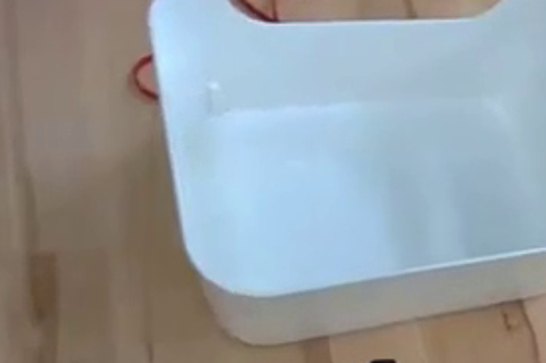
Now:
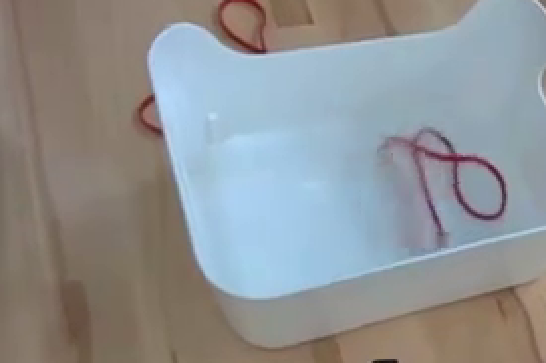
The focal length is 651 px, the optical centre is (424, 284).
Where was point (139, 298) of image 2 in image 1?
[117, 278]
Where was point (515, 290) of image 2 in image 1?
[522, 304]
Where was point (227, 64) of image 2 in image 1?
[235, 30]
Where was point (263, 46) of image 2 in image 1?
[274, 15]
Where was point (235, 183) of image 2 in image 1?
[232, 161]
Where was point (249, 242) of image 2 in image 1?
[242, 227]
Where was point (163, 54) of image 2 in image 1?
[167, 12]
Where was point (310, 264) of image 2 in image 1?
[307, 257]
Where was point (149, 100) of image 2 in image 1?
[147, 60]
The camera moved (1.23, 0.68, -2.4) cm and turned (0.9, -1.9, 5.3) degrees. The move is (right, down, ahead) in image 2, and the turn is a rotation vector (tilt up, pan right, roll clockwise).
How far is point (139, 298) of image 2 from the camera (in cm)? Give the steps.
Match in image 1: (117, 278)
Lens distortion: small
With the camera's turn undone = (117, 278) rotated by (-0.9, 1.9, -5.3) degrees = (144, 315)
Parallax in y = 315 - 298 = 17 px
Pixels from centre = 315 - 284 = 31 px
Depth = (focal length · move down - pixels from centre · move ahead) / parallax = (651 · 0.68 - 31 · (-2.4)) / 17 = (442.68 - (-74.4)) / 17 = 517.08 / 17 = 30.4 cm
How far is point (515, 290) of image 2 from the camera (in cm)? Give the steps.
Match in image 1: (522, 304)
Lens distortion: small
With the camera's turn undone = (522, 304) rotated by (-0.9, 1.9, -5.3) degrees = (546, 304)
Parallax in x = 546 - 515 = 31 px
Pixels from centre = 546 - 424 = 122 px
Depth = (focal length · move right - pixels from centre · move ahead) / parallax = (651 · 1.23 - 122 · (-2.4)) / 31 = (800.73 - (-292.8)) / 31 = 1093.53 / 31 = 35.3 cm
